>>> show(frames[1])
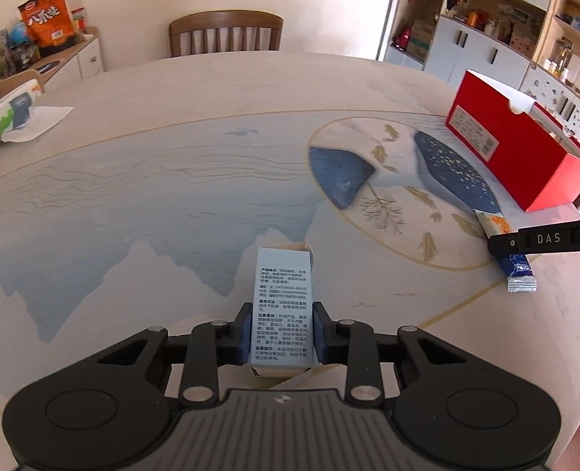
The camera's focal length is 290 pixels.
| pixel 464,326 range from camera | 180 millimeters. |
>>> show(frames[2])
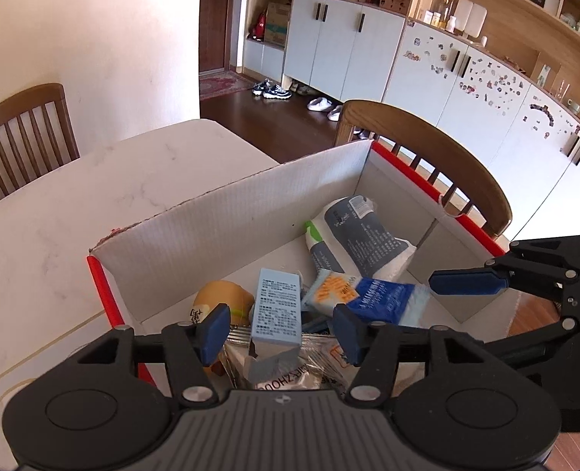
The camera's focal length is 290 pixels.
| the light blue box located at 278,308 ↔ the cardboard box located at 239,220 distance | 85 millimeters. |
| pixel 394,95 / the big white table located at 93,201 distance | 1823 millimeters. |
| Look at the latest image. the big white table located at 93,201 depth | 312 millimeters. |
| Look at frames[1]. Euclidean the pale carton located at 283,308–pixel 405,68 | 726 millimeters. |
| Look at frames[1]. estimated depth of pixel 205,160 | 259 millimeters. |
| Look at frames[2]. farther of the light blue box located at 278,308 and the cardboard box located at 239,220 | The cardboard box. |
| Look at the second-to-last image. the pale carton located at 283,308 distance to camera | 136 millimeters. |
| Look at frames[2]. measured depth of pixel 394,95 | 1612 millimeters. |
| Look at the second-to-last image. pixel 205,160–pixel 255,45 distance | 1029 millimeters. |
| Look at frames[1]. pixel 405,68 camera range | 603 millimeters. |
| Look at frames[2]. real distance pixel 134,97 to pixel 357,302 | 1113 millimeters. |
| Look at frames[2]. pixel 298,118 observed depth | 2092 millimeters. |
